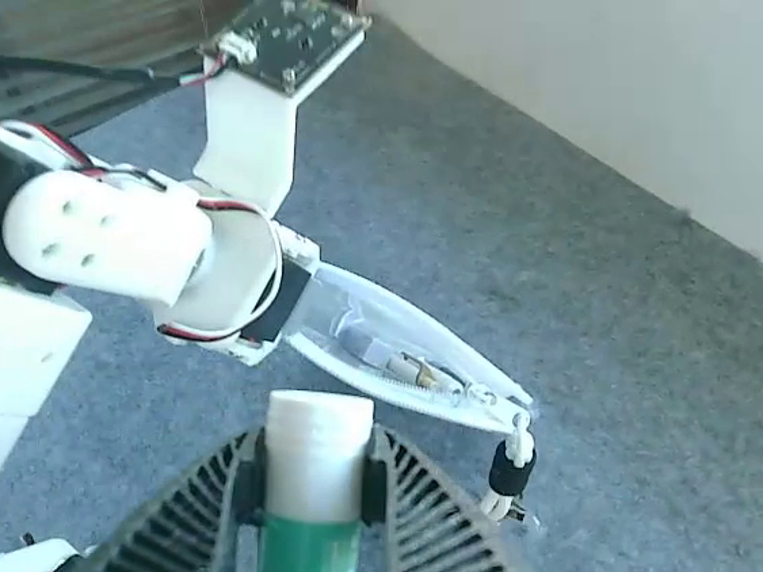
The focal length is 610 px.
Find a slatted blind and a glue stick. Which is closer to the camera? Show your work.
Slatted blind: at (102, 33), depth ≈ 63.0 cm
Glue stick: at (319, 433), depth ≈ 11.4 cm
Compare the depths: 11.4 < 63.0
Closer to the camera: glue stick
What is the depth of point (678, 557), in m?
0.37
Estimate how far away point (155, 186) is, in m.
0.17
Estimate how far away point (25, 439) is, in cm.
43.0
